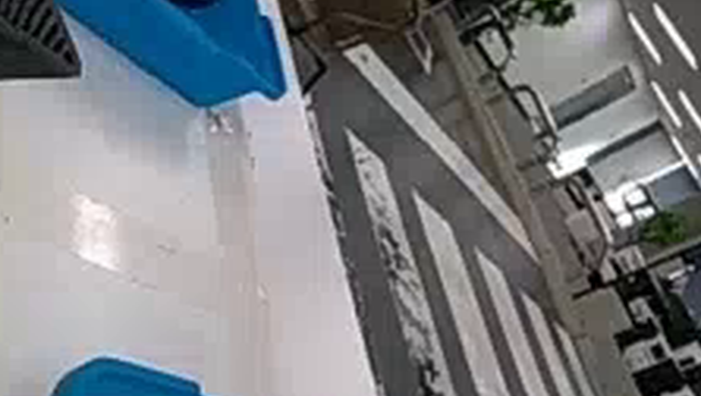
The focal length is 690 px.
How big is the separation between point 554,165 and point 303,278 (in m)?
7.845

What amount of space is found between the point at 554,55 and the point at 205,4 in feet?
26.463

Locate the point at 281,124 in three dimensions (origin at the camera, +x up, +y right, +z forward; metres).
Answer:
(0.081, -0.078, 0.772)

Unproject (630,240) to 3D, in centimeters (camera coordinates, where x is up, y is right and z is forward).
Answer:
(-50.2, 322.2, 796.4)

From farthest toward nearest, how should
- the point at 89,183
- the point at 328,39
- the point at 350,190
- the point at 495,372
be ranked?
1. the point at 495,372
2. the point at 350,190
3. the point at 328,39
4. the point at 89,183

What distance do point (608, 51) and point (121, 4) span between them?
8.222m

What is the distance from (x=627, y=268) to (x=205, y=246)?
8204 millimetres

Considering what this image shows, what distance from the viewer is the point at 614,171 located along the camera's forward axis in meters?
7.997

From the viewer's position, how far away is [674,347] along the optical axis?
29.527ft

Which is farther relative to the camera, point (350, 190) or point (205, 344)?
point (350, 190)

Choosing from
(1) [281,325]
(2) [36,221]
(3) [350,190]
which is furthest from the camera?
(3) [350,190]

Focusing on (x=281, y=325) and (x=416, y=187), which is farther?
(x=416, y=187)

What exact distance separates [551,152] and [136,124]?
26.217ft

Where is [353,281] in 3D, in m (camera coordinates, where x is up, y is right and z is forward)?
(-0.336, 0.010, 2.720)

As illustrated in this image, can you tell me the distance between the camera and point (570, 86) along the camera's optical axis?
8.158m

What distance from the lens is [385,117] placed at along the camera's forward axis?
449.9 cm

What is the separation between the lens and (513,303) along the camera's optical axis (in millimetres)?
5129

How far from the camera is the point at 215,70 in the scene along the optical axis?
0.569 meters

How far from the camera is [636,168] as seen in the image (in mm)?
7909

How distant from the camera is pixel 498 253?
5.557 metres

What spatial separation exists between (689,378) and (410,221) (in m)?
6.944

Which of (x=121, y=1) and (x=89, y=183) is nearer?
(x=89, y=183)

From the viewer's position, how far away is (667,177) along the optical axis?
25.804 feet
